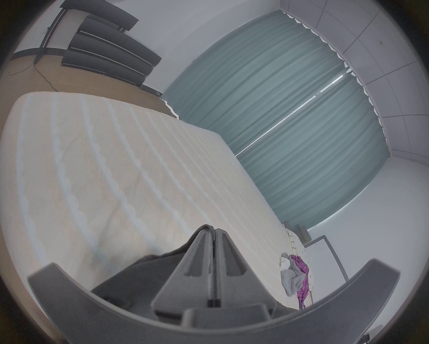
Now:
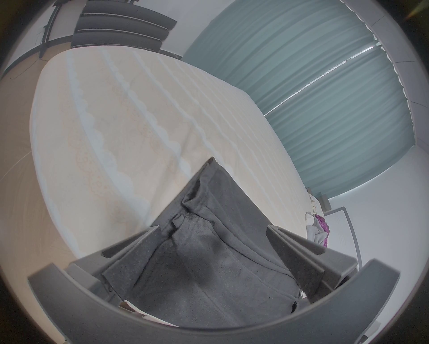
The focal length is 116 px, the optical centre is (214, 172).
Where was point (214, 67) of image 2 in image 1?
[192, 106]
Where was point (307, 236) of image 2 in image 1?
[282, 283]
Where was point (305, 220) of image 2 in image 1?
[279, 266]
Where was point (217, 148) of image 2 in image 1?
[150, 225]
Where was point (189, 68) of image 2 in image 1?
[147, 116]
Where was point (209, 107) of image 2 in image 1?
[155, 168]
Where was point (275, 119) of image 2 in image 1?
[248, 158]
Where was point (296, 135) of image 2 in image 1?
[268, 172]
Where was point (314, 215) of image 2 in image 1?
[289, 256]
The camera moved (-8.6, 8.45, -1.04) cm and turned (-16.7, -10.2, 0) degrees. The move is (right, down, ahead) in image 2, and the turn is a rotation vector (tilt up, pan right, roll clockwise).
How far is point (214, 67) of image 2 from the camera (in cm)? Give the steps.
In image 1: (192, 106)
Lens distortion: too large to triangulate
Estimated depth ≈ 139.4 cm
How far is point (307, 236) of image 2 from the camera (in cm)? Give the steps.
In image 1: (282, 283)
Lens distortion: too large to triangulate
Estimated depth ≈ 47.4 cm
